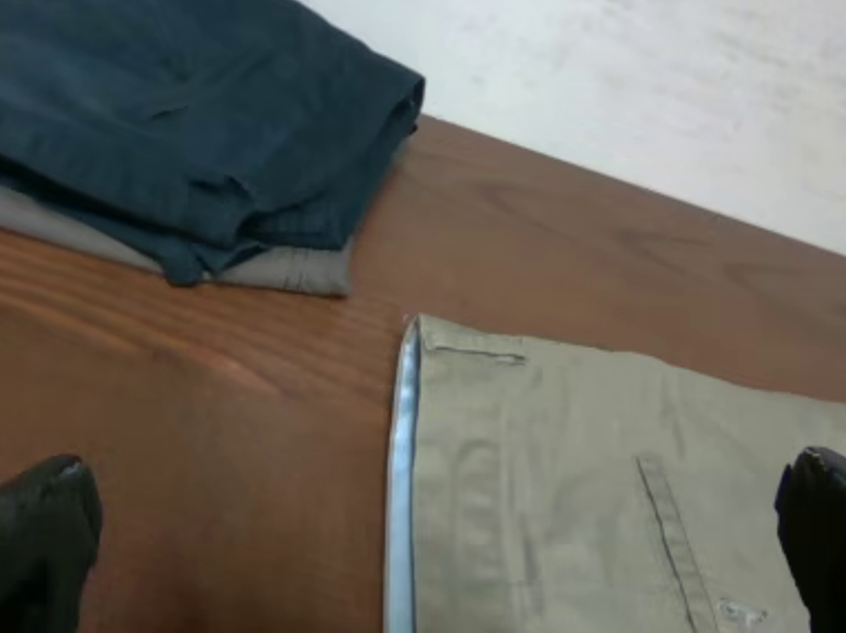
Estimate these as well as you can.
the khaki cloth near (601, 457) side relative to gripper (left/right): Right
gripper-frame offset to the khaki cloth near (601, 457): Right 73 mm; down 162 mm; forward 179 mm
